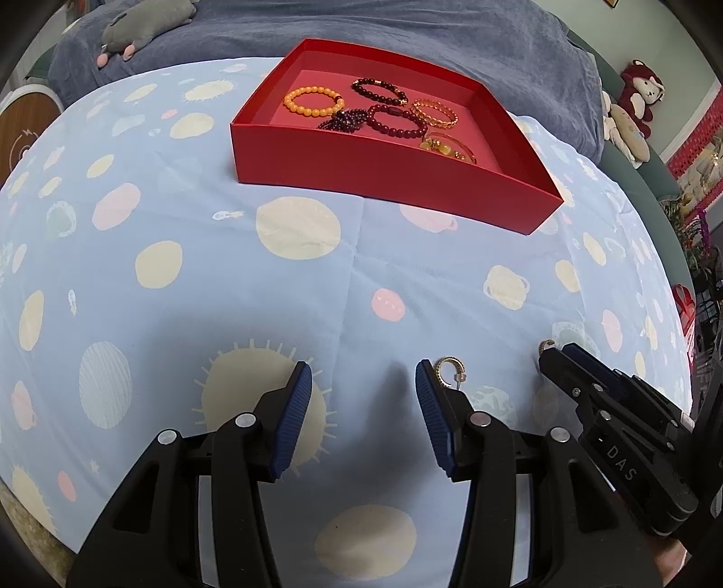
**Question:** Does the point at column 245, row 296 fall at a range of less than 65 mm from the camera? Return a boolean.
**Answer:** False

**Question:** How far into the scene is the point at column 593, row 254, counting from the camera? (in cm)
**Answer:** 23.7 cm.

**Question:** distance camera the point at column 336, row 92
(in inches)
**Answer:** 9.8 in.

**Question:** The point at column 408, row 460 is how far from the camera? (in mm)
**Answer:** 118 mm.

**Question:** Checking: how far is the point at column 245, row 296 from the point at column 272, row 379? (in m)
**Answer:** 0.045 m.

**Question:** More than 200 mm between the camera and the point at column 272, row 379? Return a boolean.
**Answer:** False

